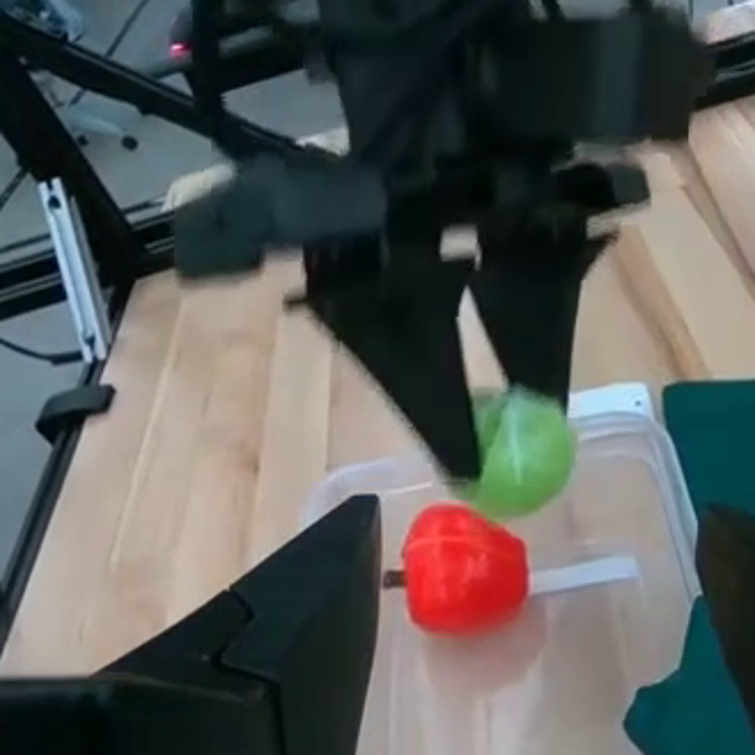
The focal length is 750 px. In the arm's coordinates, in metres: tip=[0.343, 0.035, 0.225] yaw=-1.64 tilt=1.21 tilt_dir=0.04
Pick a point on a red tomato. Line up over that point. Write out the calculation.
Red tomato: at (464, 561)
Where the gripper would land: below the picture
Offset right in the picture ≈ -0.059 m
Offset up in the picture ≈ 0.125 m
Picture right, in the arm's axes = (cos(yaw), sin(yaw)) = (cos(-1.64), sin(-1.64)) = (-0.069, -0.998)
Picture up, in the arm's axes = (-sin(yaw), cos(yaw)) = (0.998, -0.069)
Move = offset right × picture right + offset up × picture up = -0.059 × (-0.069, -0.998) + 0.125 × (0.998, -0.069) = (0.129, 0.050) m
New position = tip + move = (0.343, 0.035) + (0.129, 0.050) = (0.472, 0.085) m
Distance to move = √(0.129² + 0.050²) = 0.138 m
Lined up before moving (within 0.02 m)? 0.138 ≥ 0.02, so no
